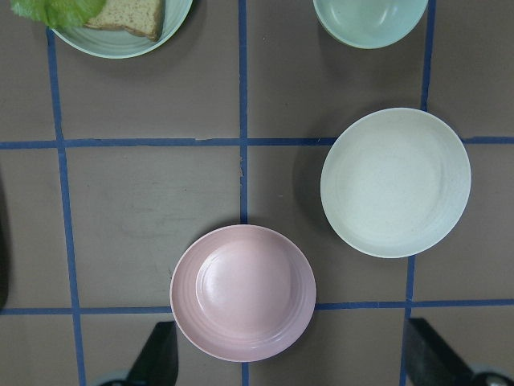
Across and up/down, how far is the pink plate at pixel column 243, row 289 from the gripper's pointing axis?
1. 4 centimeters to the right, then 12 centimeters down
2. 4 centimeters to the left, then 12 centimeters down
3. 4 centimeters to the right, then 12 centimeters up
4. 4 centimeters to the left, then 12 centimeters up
2. 4 centimeters to the left, then 12 centimeters down
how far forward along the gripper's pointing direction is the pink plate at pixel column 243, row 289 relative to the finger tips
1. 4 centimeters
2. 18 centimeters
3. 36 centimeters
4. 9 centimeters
3. 36 centimeters
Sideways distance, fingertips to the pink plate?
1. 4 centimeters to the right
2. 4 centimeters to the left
2. 4 centimeters to the left
